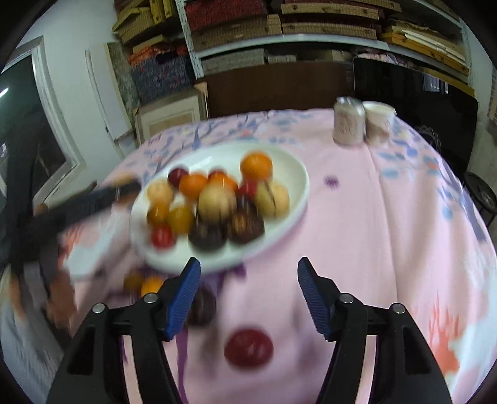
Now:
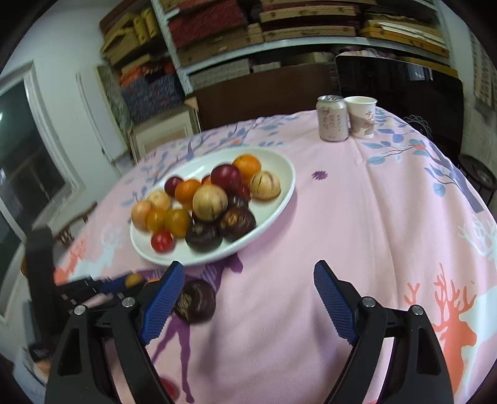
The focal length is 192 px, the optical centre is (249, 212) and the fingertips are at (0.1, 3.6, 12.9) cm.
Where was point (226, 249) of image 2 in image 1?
[233, 257]
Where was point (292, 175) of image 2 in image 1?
[305, 182]
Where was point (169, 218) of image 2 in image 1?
[172, 213]
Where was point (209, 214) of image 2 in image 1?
[215, 217]
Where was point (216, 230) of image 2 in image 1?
[222, 232]
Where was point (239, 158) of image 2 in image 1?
[250, 156]
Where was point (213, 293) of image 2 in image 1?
[214, 297]
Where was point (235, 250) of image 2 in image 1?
[241, 258]
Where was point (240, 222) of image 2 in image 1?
[248, 228]
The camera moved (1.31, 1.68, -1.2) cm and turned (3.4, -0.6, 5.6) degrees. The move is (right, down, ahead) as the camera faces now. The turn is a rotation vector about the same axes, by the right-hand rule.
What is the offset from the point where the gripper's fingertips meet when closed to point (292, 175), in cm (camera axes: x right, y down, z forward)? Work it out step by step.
Match in image 1: (305, 182)
Lens distortion: small
Without the rotation = (305, 182) rotated by (-3.4, 0.6, -5.6) degrees = (304, 188)
Parallax in y = 188 - 175 = 13 px
Pixels from centre = 188 - 212 = -24 px
Depth = (focal length × move down - pixels from centre × move ahead) / parallax = (192 × 1.68 - (-24) × (-1.2)) / 13 = (322.56 - 28.8) / 13 = 293.76 / 13 = 22.6 cm
Right of the camera = (x - centre x) × depth / focal length = (292 - 249) × 22.6 / 192 = 5.1 cm
Down from the camera = (y - centre y) × depth / focal length = (175 - 212) × 22.6 / 192 = -4.4 cm
Offset = (right, down, depth) - fingertips = (5.1, -4.4, 22.6) - (0.1, 3.6, 12.9) = (5.0, -8.0, 9.7) cm
Between the fingers? no
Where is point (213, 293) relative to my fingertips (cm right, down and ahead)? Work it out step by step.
Match in image 1: (214, 297)
Lens distortion: too large to triangulate
Depth ≈ 17.3 cm
Right of the camera ≈ -3.6 cm
Down from the camera ≈ 7.9 cm
Offset = (right, down, depth) - fingertips = (-3.6, 7.9, 17.3) - (0.1, 3.6, 12.9) = (-3.7, 4.3, 4.4) cm
Between the fingers? no
